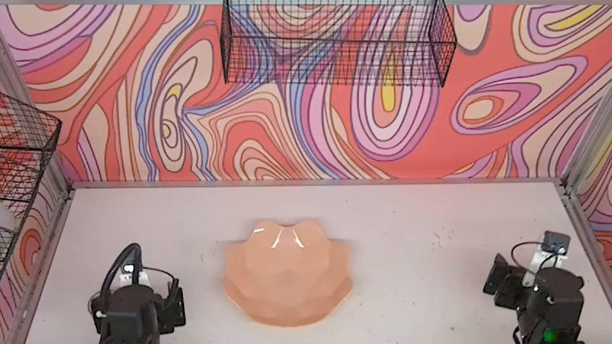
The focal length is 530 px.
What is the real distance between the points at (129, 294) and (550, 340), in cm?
57.9
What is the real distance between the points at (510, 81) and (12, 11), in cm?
96.0
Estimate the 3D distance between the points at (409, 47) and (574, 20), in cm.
30.6
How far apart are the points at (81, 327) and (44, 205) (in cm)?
37.7
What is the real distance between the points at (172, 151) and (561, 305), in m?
0.857
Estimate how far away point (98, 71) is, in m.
1.054
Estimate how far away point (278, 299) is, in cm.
104.6
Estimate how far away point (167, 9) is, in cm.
96.6
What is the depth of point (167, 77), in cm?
107.0
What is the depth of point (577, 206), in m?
1.266
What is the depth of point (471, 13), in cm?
98.5
